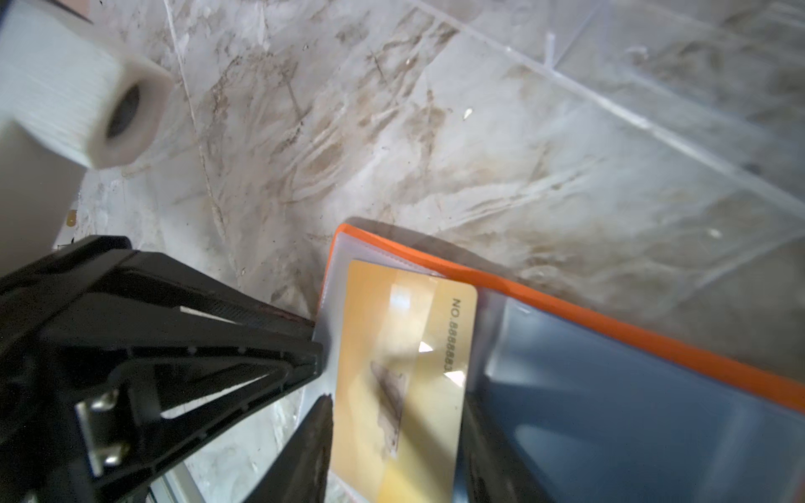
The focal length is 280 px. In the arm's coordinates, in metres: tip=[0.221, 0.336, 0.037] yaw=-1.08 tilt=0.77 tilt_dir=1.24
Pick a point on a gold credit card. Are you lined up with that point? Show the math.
Gold credit card: at (392, 331)
Spot straight below the gripper: (403, 403)
Gap right in the image ≈ -0.005 m
Gap up in the image ≈ 0.023 m
Image right, in the arm's axes = (cos(yaw), sin(yaw)) = (cos(-1.08), sin(-1.08)) = (0.471, -0.882)
Image up, in the arm's axes = (-sin(yaw), cos(yaw)) = (0.882, 0.471)
Move = gap right · image right + gap up · image up = -0.005 · (0.471, -0.882) + 0.023 · (0.882, 0.471) = (0.018, 0.015) m
Target = tip + move = (0.221, 0.336) + (0.018, 0.015) = (0.239, 0.351) m
Distance to move = √(0.018² + 0.015²) = 0.023 m
Lined up (within 0.02 m)? 0.023 ≥ 0.02, so no
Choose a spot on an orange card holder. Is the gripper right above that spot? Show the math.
Orange card holder: at (610, 328)
Spot straight below the gripper: (403, 403)
Gap right in the image ≈ 0.060 m
Gap up in the image ≈ 0.028 m
Image right, in the arm's axes = (cos(yaw), sin(yaw)) = (cos(-1.08), sin(-1.08)) = (0.471, -0.882)
Image up, in the arm's axes = (-sin(yaw), cos(yaw)) = (0.882, 0.471)
Move = gap right · image right + gap up · image up = 0.060 · (0.471, -0.882) + 0.028 · (0.882, 0.471) = (0.053, -0.040) m
Target = tip + move = (0.221, 0.336) + (0.053, -0.040) = (0.274, 0.296) m
Distance to move = √(0.053² + (-0.040)²) = 0.066 m
Lined up (within 0.02 m)? 0.066 ≥ 0.02, so no
